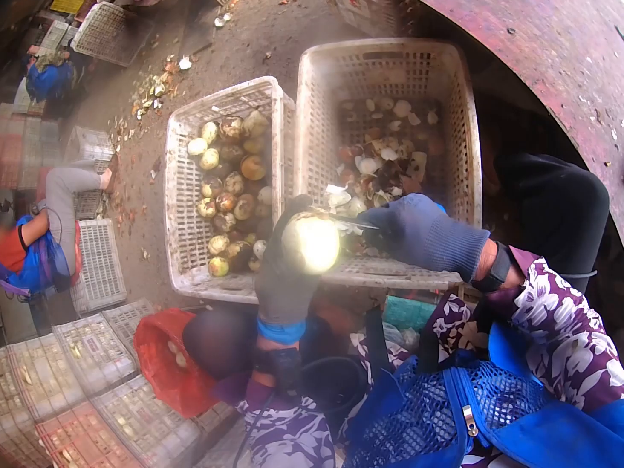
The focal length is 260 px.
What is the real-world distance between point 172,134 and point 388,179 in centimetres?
61.5

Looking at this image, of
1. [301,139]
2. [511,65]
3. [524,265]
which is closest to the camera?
[524,265]

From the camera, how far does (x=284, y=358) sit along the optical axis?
27.3 cm

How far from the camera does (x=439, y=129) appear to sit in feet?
2.128

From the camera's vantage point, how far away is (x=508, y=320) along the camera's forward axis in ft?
0.778

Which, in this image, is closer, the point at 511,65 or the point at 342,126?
the point at 511,65

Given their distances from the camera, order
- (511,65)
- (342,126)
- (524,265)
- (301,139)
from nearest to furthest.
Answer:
(524,265), (511,65), (301,139), (342,126)

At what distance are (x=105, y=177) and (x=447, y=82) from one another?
164.6 cm

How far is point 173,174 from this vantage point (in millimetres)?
653

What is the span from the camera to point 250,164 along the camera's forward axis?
2.367ft

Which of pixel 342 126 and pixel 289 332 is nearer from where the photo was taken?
pixel 289 332

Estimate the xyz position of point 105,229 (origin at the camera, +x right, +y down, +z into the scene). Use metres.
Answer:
(-1.190, -0.043, 1.164)

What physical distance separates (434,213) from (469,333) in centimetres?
20.8

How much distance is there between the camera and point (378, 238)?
0.301 metres

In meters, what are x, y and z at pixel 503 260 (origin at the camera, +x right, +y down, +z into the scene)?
(0.206, 0.026, 0.227)

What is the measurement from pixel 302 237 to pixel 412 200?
0.125m

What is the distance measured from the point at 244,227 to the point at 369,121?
495mm

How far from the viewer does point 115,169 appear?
1151mm

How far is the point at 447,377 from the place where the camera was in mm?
226

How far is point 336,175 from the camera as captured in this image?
0.716m

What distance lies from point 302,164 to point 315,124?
0.120 metres

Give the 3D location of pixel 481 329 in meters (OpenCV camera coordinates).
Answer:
(0.251, 0.140, 0.313)
